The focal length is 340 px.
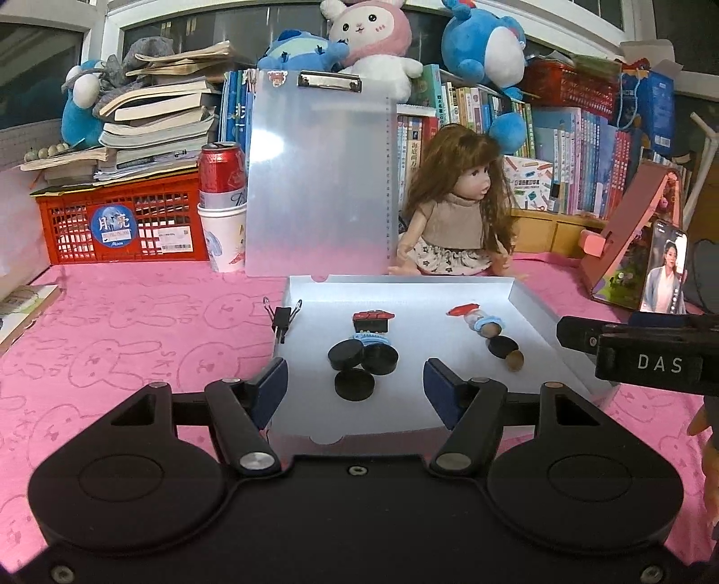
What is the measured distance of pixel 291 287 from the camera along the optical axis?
0.390m

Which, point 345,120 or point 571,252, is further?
point 571,252

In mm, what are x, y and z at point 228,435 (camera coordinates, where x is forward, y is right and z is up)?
(67, -30, -35)

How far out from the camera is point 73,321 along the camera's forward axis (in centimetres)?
31.4

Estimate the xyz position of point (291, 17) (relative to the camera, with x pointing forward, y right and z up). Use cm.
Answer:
(55.8, -14.5, 58.3)

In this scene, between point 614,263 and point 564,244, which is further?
point 564,244

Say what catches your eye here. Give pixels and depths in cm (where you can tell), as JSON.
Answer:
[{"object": "upright clear clipboard", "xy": [319, 180]}, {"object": "shallow silver tray", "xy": [530, 315], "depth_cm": 38.1}, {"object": "binder clip", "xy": [283, 317], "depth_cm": 30.8}, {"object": "doll", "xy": [454, 225], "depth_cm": 48.7}, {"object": "paper cup", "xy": [223, 211], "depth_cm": 42.2}]

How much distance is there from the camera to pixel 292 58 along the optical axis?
463 millimetres

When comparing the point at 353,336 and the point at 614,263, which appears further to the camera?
the point at 614,263

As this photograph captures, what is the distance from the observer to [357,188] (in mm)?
483

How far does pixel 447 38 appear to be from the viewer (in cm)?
49.9

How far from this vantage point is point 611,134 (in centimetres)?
53.6

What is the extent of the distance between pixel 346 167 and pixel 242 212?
0.542ft

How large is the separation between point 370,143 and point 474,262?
0.248 meters

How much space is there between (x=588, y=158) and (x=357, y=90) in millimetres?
508

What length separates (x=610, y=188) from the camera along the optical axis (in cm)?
59.7

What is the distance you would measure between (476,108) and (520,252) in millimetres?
287

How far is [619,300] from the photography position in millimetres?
426
